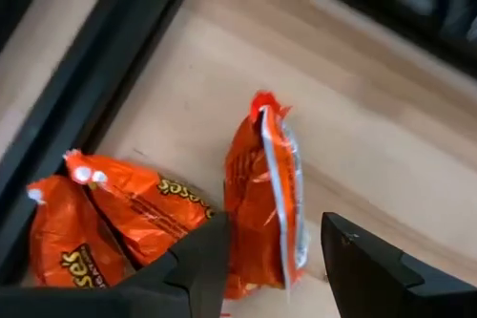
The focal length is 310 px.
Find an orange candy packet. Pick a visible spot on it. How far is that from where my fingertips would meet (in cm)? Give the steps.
Where the fingertips would meet: at (279, 228), depth ≈ 11.0 cm
Orange candy packet: at (78, 259), depth ≈ 10.7 cm
Forward = object depth − fingertip depth = 10.7 − 11.0 = -0.3 cm
Right of the fingertips ≈ -7.0 cm
Down from the fingertips ≈ 1.0 cm
Total distance = √(forward² + right² + down²) = √((-0.3)² + (-7.0)² + 1.0²) = 7.1 cm
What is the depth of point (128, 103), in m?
0.131
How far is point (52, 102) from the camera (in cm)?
11.8
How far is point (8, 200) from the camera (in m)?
0.117
